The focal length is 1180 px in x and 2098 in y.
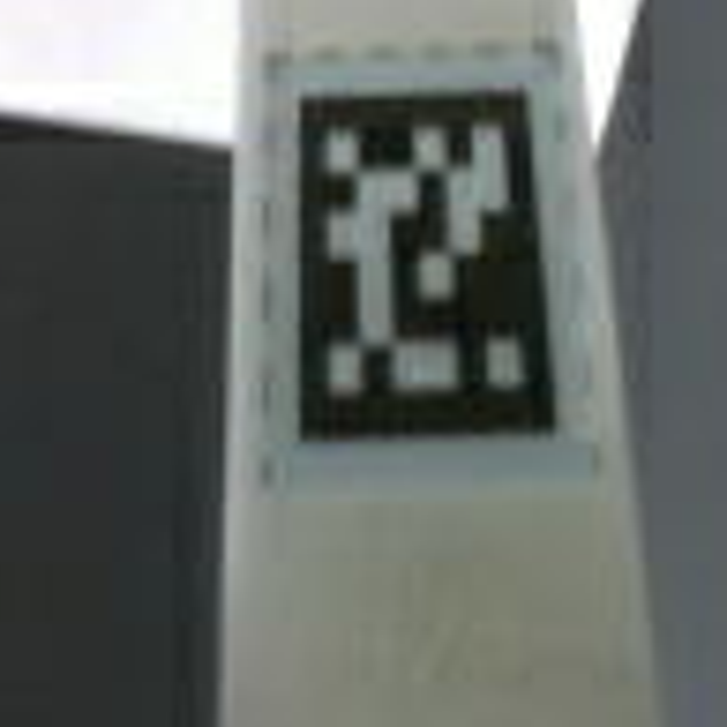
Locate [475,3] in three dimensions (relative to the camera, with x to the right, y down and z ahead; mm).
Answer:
(9, -16, 92)

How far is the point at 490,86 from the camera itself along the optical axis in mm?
90

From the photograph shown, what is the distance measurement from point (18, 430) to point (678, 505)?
0.15 meters

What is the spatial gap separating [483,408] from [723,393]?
0.19 metres

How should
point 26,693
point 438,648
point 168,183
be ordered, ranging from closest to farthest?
point 438,648 < point 168,183 < point 26,693

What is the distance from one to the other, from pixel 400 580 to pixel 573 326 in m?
0.02

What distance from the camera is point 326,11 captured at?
0.09 m

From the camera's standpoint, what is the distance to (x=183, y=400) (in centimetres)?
24.3

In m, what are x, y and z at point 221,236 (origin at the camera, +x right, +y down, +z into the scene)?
(-0.027, -0.014, 0.225)

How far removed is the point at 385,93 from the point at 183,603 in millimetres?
191

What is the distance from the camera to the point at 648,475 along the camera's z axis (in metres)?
0.27

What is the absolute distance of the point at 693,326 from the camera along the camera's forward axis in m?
0.25

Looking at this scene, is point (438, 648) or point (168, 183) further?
point (168, 183)

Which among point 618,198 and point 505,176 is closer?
point 505,176

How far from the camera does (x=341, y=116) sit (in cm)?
9.0

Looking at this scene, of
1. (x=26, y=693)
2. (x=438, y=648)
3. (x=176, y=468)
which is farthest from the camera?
(x=26, y=693)

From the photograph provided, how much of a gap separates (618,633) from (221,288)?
162 millimetres

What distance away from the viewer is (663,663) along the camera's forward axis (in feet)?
0.99

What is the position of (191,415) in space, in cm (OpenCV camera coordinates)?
(-3.6, 0.6, 24.6)

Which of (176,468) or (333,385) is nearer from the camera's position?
(333,385)

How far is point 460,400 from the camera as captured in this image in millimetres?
81

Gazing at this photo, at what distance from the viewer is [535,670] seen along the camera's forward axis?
7.5 cm
